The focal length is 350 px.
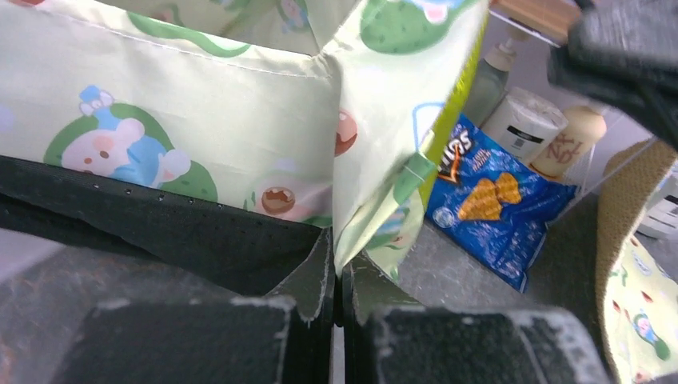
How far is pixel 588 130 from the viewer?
57.8 cm

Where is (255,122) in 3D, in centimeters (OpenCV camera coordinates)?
(-3.7, -2.9, 14.5)

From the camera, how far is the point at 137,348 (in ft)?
0.100

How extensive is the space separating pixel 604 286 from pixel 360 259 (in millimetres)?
403

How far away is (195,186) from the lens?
0.520 ft

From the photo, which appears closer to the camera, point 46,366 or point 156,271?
point 46,366

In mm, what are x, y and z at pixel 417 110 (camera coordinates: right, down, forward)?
(25, -28, 118)

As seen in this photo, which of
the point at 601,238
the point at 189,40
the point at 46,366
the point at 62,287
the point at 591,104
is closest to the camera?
the point at 189,40

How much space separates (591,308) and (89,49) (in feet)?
2.034

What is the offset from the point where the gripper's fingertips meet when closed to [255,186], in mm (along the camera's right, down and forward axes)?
(-38, -22, 5)

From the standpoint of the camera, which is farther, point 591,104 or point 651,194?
point 591,104

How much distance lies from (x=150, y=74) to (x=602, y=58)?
6.22 inches

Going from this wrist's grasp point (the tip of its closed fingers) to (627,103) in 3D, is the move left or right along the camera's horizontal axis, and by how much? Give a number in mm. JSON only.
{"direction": "right", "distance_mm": 89}

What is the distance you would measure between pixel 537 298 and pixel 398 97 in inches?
18.68

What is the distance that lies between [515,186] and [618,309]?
18.7cm

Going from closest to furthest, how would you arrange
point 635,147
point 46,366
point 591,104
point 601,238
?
1. point 46,366
2. point 601,238
3. point 635,147
4. point 591,104

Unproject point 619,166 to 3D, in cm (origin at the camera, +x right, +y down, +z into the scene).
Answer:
(38.3, -3.6, 47.7)

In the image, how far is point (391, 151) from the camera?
0.370 feet

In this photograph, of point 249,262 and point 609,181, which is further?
point 609,181

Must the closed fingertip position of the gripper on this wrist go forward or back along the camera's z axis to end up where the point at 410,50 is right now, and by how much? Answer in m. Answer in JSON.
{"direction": "back", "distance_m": 0.027}

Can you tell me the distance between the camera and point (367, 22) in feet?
0.400

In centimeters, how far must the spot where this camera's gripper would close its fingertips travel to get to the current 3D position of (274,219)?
3.2

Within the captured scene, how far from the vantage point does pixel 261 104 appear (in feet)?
0.466

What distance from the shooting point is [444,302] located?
0.438m

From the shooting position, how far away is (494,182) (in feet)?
1.610

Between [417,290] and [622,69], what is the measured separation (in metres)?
0.378

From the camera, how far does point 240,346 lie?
1.21 inches
